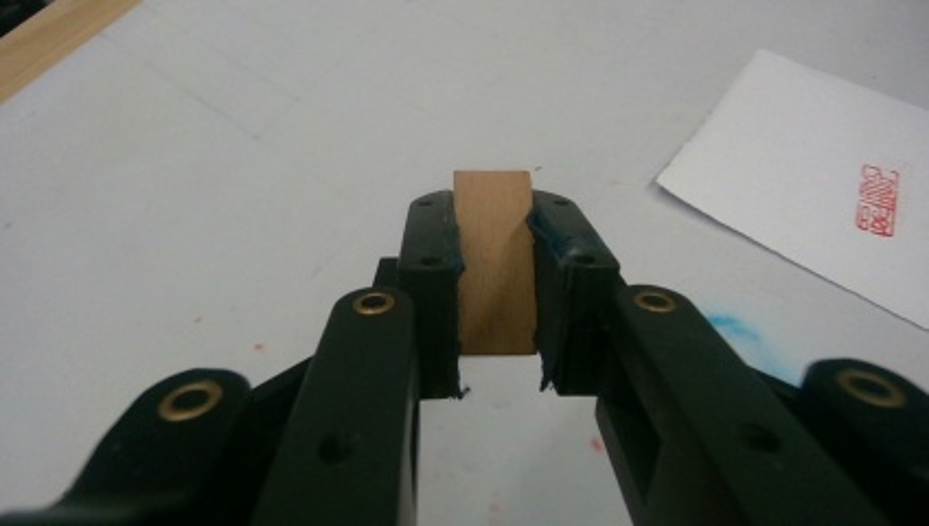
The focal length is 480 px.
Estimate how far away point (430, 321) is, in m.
0.083
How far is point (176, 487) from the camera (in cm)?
4.8
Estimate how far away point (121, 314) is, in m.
0.209
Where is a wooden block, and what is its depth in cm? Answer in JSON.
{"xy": [498, 261], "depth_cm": 10.1}
